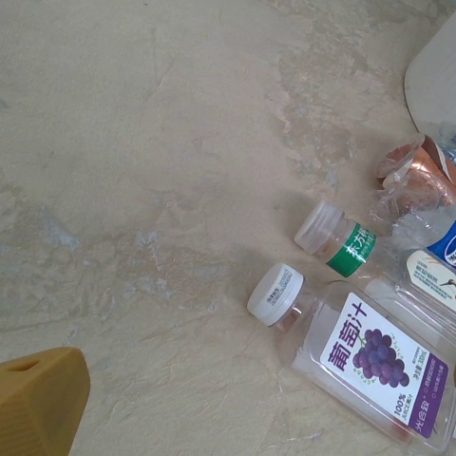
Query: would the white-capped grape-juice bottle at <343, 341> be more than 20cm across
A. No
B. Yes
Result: A
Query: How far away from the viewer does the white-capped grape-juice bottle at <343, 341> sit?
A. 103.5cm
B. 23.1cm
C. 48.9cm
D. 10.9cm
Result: B
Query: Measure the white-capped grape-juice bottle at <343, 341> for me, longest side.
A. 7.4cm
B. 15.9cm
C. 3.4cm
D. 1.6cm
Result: B
